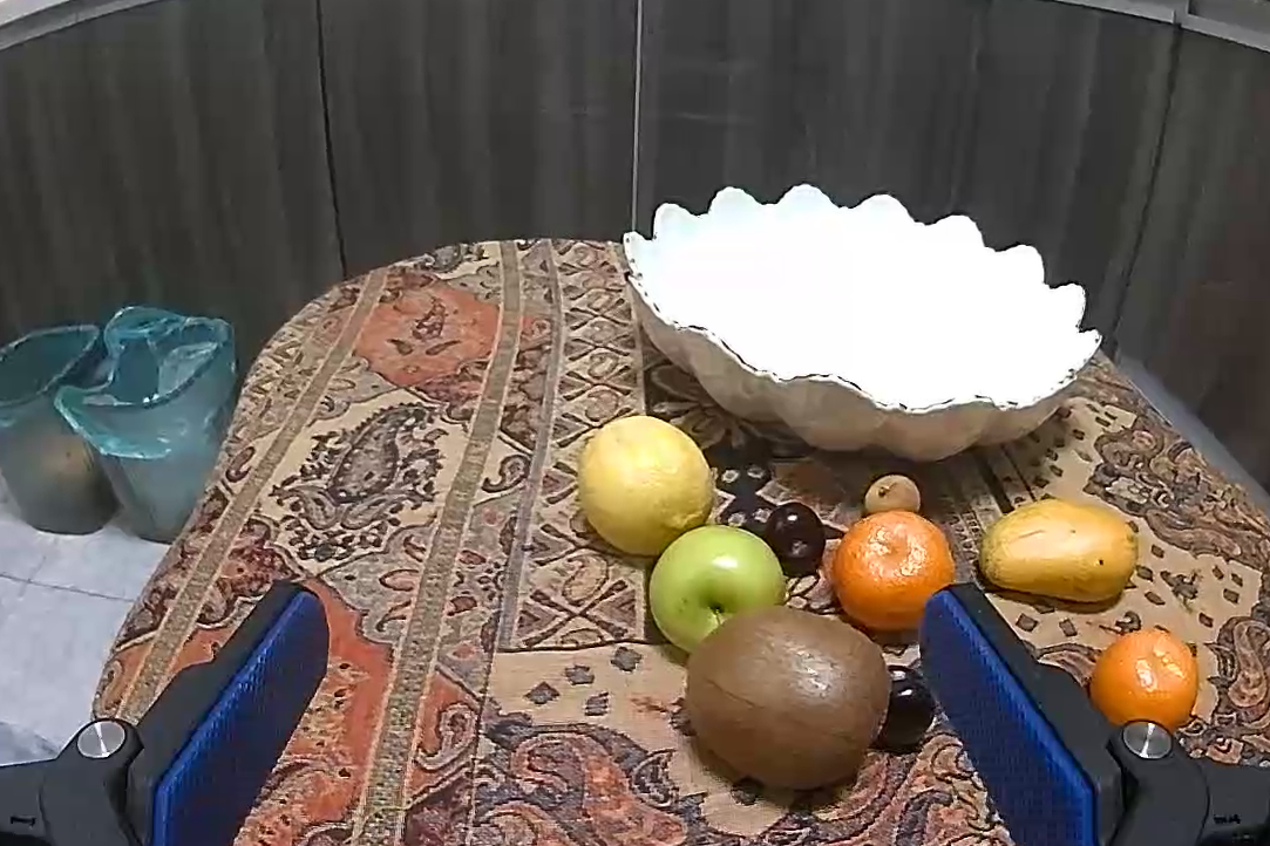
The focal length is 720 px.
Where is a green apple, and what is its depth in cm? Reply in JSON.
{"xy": [714, 582], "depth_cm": 23.5}
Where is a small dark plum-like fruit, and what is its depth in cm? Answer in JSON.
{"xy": [795, 534], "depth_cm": 28.5}
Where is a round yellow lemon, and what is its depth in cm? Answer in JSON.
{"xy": [644, 483], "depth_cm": 27.1}
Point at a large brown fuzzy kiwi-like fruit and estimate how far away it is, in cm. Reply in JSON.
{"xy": [785, 711], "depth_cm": 18.2}
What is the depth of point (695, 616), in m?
0.23
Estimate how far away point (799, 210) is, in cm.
51.5
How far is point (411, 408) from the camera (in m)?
0.38
